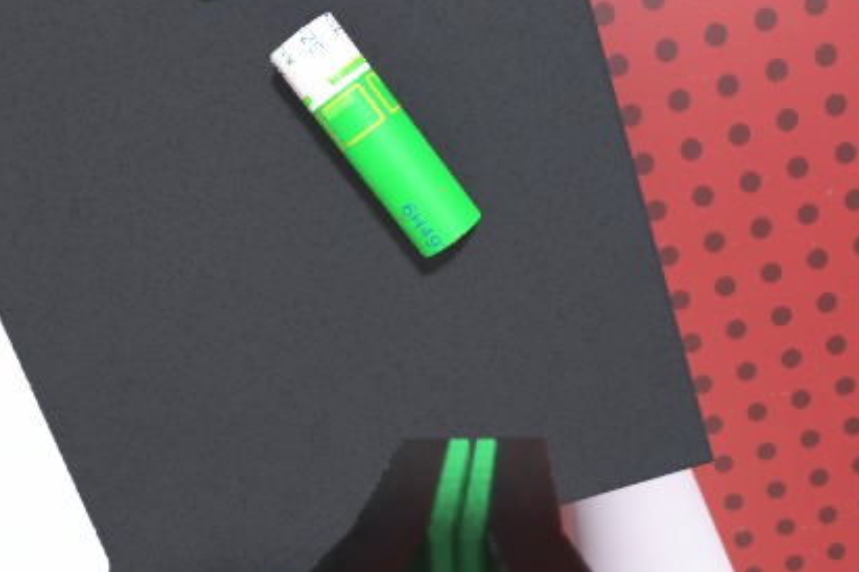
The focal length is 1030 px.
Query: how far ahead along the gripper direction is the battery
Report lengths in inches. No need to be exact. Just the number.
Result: 7
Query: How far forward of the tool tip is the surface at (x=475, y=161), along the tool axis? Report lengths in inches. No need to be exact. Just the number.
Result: 8
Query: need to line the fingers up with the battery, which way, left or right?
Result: left
